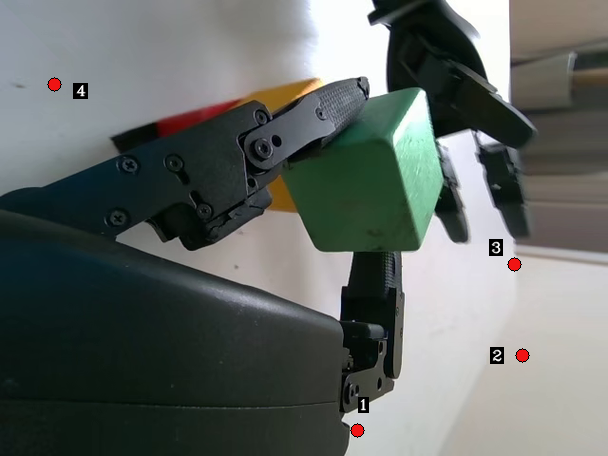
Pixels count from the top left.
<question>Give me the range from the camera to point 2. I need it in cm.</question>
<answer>~66.8 centimeters</answer>
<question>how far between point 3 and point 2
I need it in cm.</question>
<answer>~17.2 centimeters</answer>
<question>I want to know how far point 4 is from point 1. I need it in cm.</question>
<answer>~40.1 centimeters</answer>
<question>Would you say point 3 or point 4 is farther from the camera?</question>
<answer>point 3</answer>
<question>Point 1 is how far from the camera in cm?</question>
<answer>~39.8 centimeters</answer>
